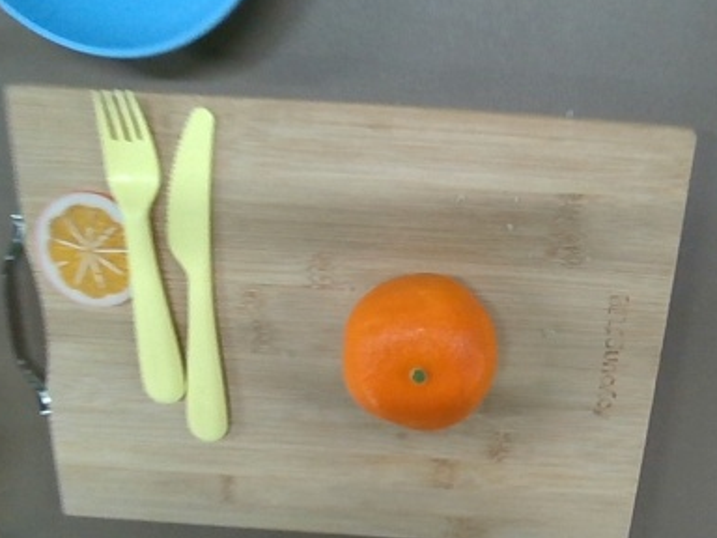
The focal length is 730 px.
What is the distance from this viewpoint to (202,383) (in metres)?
0.393

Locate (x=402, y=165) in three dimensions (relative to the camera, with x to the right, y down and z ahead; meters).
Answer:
(0.022, -0.050, 0.357)

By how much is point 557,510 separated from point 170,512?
0.731 ft

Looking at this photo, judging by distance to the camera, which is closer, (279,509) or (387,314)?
(387,314)

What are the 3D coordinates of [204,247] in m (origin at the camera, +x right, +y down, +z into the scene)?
(-0.076, -0.010, 0.375)

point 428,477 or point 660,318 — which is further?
point 428,477

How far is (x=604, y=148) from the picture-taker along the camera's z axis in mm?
342

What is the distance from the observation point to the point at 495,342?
1.130ft

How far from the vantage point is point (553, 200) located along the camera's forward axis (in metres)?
0.351

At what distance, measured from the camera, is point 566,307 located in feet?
1.191

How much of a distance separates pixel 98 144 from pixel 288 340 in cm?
13.2

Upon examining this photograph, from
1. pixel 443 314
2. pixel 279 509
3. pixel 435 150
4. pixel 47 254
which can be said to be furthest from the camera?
pixel 279 509

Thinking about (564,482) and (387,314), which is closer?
(387,314)

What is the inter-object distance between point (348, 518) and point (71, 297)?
0.625ft

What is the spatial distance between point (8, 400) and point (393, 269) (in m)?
0.235

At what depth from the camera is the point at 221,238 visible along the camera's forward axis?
0.376 meters

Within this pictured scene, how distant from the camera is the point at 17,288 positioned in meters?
0.408

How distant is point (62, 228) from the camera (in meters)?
0.381

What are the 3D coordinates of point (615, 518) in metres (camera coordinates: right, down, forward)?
(0.146, 0.142, 0.388)

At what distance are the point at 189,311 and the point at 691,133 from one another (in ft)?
0.865

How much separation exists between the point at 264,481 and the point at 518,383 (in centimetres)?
15.4

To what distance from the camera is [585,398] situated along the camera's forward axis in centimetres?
37.4

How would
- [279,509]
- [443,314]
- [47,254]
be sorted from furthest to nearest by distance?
[279,509] → [47,254] → [443,314]
